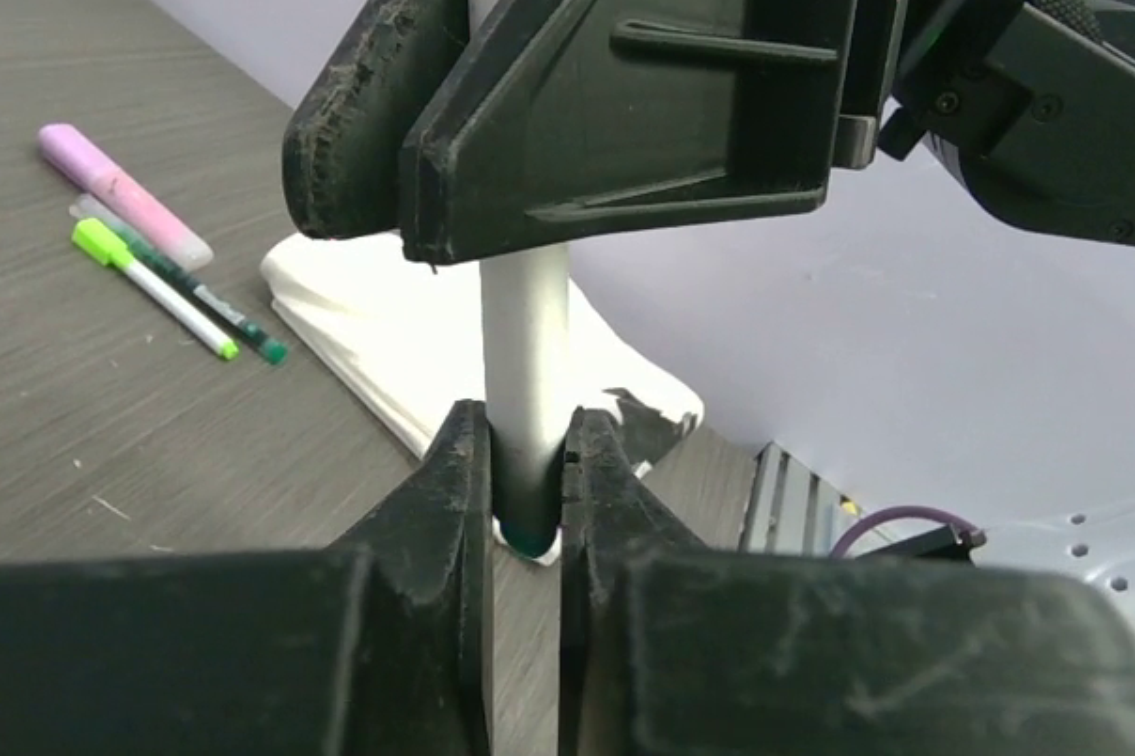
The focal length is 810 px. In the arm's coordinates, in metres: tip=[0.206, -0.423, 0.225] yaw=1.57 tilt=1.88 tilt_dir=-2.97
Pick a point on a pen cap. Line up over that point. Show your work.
Pen cap: at (83, 162)
Where the gripper would land: (525, 429)
Offset right in the picture ≈ -0.192 m
Offset up in the picture ≈ 0.315 m
Picture right, in the arm's axes = (cos(yaw), sin(yaw)) = (cos(1.57), sin(1.57)) = (0.001, 1.000)
Picture up, in the arm's axes = (-sin(yaw), cos(yaw)) = (-1.000, 0.001)
Move = offset right * picture right + offset up * picture up = -0.192 * (0.001, 1.000) + 0.315 * (-1.000, 0.001) = (-0.315, -0.192) m
New position = tip + move = (0.206, -0.423) + (-0.315, -0.192) = (-0.109, -0.615) m
Distance to move = sqrt((-0.315)^2 + (-0.192)^2) = 0.369 m
Already lined up (within 0.02 m)? 0.369 >= 0.02, so no
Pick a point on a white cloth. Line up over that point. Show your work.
White cloth: at (382, 313)
Where the gripper would land: (525, 429)
Offset right in the picture ≈ -0.011 m
Offset up in the picture ≈ 0.285 m
Picture right, in the arm's axes = (cos(yaw), sin(yaw)) = (cos(1.57), sin(1.57)) = (0.001, 1.000)
Picture up, in the arm's axes = (-sin(yaw), cos(yaw)) = (-1.000, 0.001)
Move = offset right * picture right + offset up * picture up = -0.011 * (0.001, 1.000) + 0.285 * (-1.000, 0.001) = (-0.285, -0.011) m
New position = tip + move = (0.206, -0.423) + (-0.285, -0.011) = (-0.079, -0.434) m
Distance to move = sqrt((-0.285)^2 + (-0.011)^2) = 0.285 m
Already lined up (within 0.02 m)? 0.285 >= 0.02, so no
